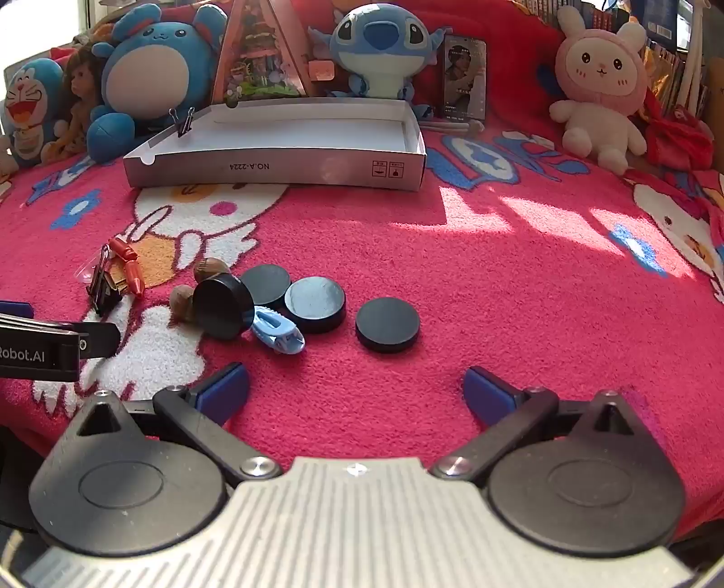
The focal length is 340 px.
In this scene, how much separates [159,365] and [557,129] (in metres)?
0.61

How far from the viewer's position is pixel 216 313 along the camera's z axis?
157 mm

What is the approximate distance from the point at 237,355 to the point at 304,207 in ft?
0.46

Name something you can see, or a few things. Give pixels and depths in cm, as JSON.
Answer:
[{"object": "small binder clip", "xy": [183, 130], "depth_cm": 36.9}, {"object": "phone", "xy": [464, 76], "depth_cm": 45.4}, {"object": "light blue clip", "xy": [278, 334], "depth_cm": 15.1}, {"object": "big blue plush", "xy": [145, 73], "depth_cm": 35.9}, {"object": "blue alien plush", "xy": [385, 49], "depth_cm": 37.4}, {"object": "pink rabbit", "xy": [597, 86], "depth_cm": 35.2}]

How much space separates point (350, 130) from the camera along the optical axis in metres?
0.40

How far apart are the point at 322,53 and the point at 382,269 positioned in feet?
1.41

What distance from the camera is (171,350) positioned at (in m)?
0.16

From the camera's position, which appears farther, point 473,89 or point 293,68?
point 473,89

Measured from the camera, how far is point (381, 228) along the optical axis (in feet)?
0.80

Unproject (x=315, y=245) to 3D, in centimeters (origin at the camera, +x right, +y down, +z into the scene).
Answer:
(-2.9, -2.9, 22.6)

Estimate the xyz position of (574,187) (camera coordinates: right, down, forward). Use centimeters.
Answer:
(25.1, -11.7, 32.1)

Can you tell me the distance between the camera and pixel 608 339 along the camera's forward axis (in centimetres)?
16.5

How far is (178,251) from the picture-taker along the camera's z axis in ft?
0.71

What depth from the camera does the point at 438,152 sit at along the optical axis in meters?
0.36

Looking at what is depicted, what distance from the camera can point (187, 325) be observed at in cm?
16.8

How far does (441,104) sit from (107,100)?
557 mm

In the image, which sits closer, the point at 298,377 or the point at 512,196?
the point at 298,377

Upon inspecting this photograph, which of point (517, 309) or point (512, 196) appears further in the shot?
point (512, 196)
